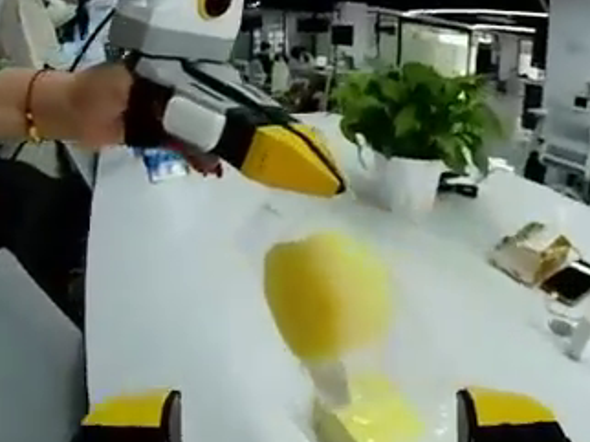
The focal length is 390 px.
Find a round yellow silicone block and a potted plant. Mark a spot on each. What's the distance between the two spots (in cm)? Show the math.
Round yellow silicone block: pixel (328, 290), depth ≈ 19.5 cm
Potted plant: pixel (422, 120), depth ≈ 71.0 cm
Offset across the image ≈ 30.8 cm
Depth offset = 71.0 - 19.5 = 51.5 cm
Straight-line distance = √(offset across the image² + depth offset²) = √(30.8² + 51.5²) = 60.0 cm
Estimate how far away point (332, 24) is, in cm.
527.1
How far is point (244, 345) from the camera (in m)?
0.463
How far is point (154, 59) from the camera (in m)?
0.196
